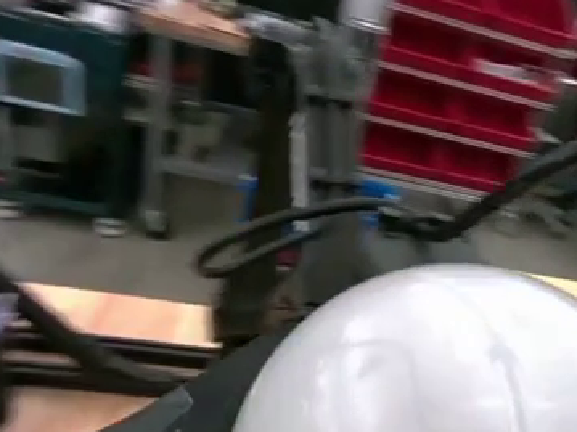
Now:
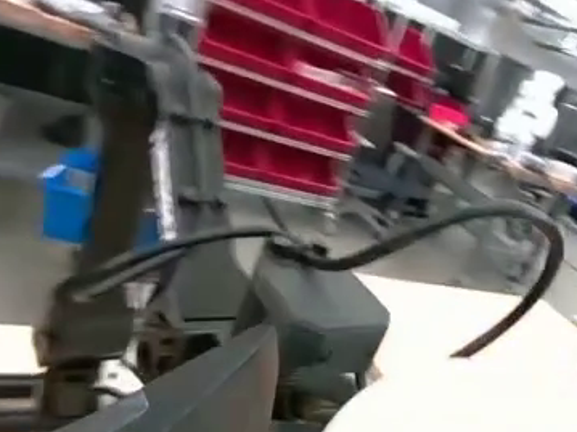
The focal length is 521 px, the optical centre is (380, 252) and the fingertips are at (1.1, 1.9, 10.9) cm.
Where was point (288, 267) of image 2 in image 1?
[397, 239]
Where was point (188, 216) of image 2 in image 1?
[320, 198]
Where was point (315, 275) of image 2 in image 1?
[429, 248]
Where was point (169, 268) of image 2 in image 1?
[299, 250]
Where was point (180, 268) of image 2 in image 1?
[307, 250]
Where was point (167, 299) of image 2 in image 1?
[295, 280]
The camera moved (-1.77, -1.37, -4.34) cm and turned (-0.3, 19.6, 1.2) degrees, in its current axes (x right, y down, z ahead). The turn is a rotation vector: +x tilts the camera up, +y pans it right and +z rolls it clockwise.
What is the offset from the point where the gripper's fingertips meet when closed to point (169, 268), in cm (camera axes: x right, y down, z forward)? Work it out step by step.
Match in image 1: (299, 250)
Lens distortion: small
Corrected for the turn = (299, 250) rotated by (0.3, -19.6, -1.2) degrees = (98, 251)
Parallax in x = 98 − 169 = -71 px
Pixels from centre = 98 − 380 = -282 px
Depth = (focal length × move right − pixels from centre × move ahead) ÷ parallax = (521 × (-1.77) − (-282) × (-4.34)) ÷ (-71) = (-922.17 − 1223.88) ÷ (-71) = -2146.05 ÷ (-71) = 30.2 cm
Right of the camera = (x − centre x) × depth ÷ focal length = (169 − 380) × 30.2 ÷ 521 = -12.2 cm
Down from the camera = (y − centre y) × depth ÷ focal length = (268 − 252) × 30.2 ÷ 521 = 0.9 cm
Offset = (right, down, depth) − fingertips = (-12.2, 0.9, 30.2) − (1.1, 1.9, 10.9) = (-13.3, -1.0, 19.3) cm
Between the fingers? no
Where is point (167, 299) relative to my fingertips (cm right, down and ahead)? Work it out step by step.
Match in image 1: (295, 280)
Lens distortion: small
Corrected for the turn = (295, 280) rotated by (0.3, -19.6, -1.2) degrees = (94, 285)
Parallax in x = 94 − 167 = -73 px
Pixels from centre = 94 − 380 = -286 px
Depth = (focal length × move right − pixels from centre × move ahead) ÷ parallax = (521 × (-1.77) − (-286) × (-4.34)) ÷ (-73) = (-922.17 − 1241.24) ÷ (-73) = -2163.41 ÷ (-73) = 29.6 cm
Right of the camera = (x − centre x) × depth ÷ focal length = (167 − 380) × 29.6 ÷ 521 = -12.1 cm
Down from the camera = (y − centre y) × depth ÷ focal length = (299 − 252) × 29.6 ÷ 521 = 2.7 cm
Offset = (right, down, depth) − fingertips = (-12.1, 2.7, 29.6) − (1.1, 1.9, 10.9) = (-13.2, 0.8, 18.7) cm
Between the fingers? no
